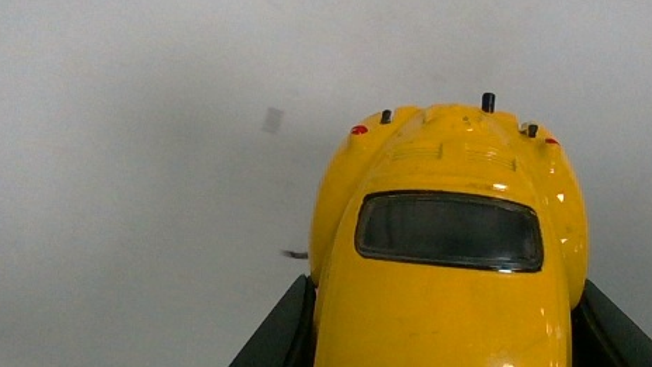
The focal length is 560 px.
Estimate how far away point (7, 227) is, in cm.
21.8
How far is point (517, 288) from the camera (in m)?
0.07
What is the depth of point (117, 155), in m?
0.21
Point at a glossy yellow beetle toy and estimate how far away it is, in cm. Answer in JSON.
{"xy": [448, 238], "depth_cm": 7.6}
